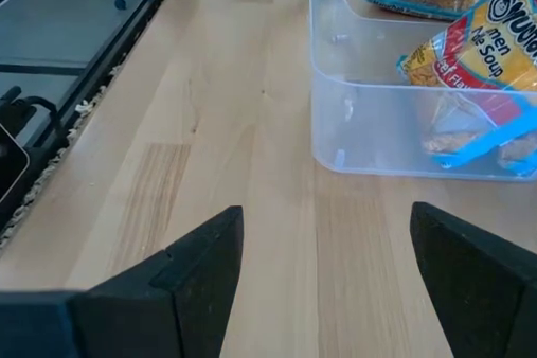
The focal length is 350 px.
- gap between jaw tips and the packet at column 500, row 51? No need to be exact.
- 191 mm
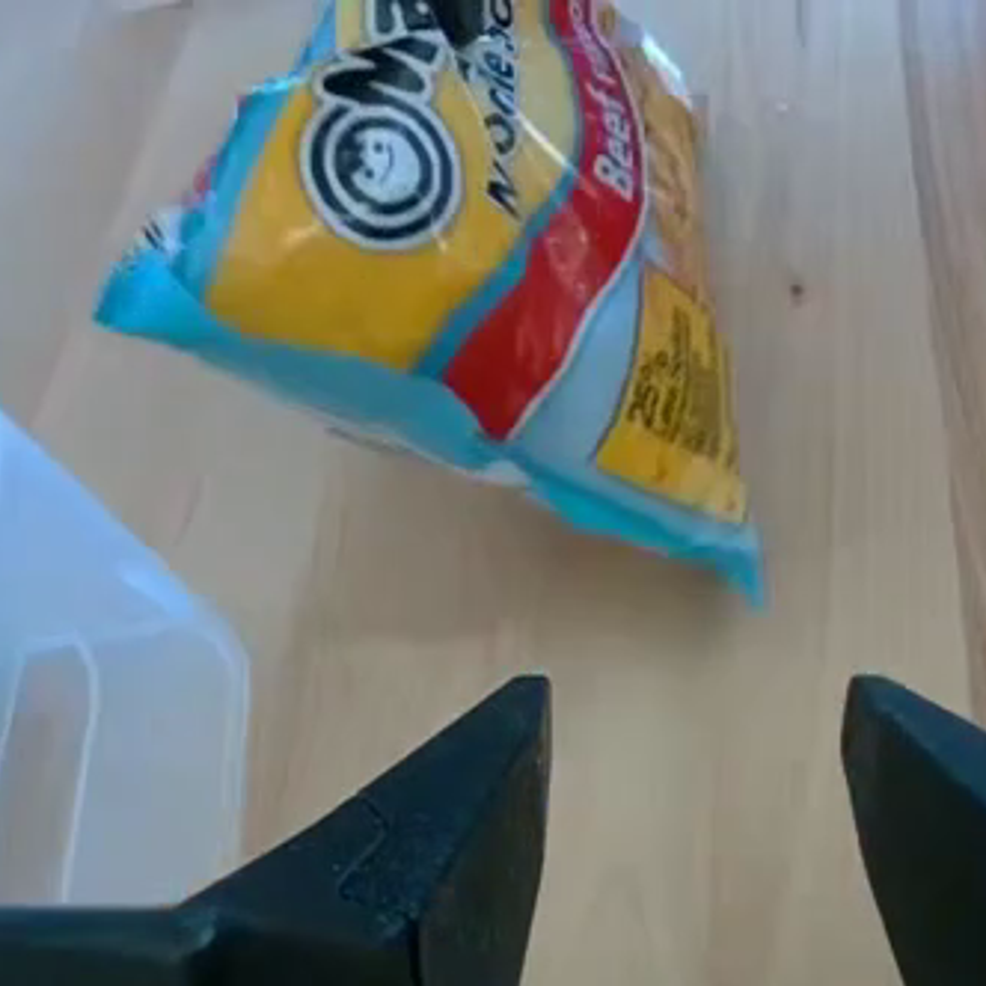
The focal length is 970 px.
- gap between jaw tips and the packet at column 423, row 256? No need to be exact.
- 79 mm
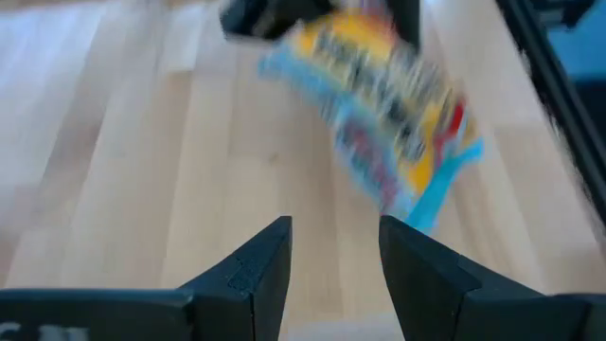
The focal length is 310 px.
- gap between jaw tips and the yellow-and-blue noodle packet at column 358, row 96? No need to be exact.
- 67 mm
